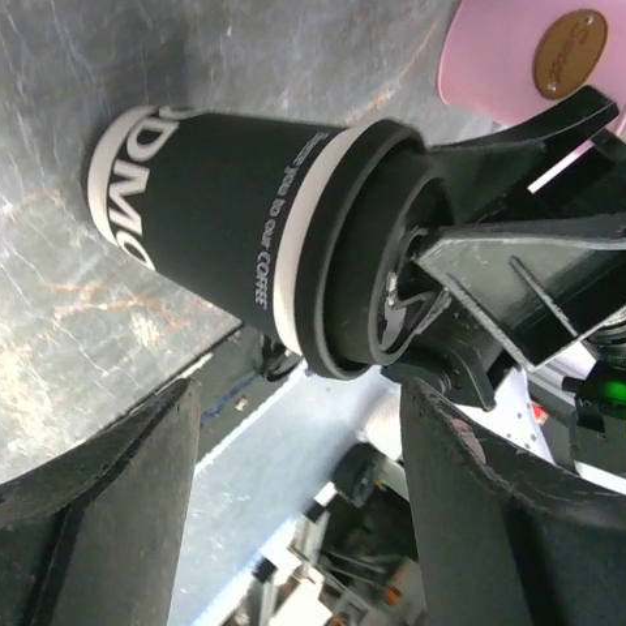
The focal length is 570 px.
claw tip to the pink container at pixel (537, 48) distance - 34 centimetres
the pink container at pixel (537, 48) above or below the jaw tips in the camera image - above
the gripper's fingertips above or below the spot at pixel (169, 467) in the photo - above
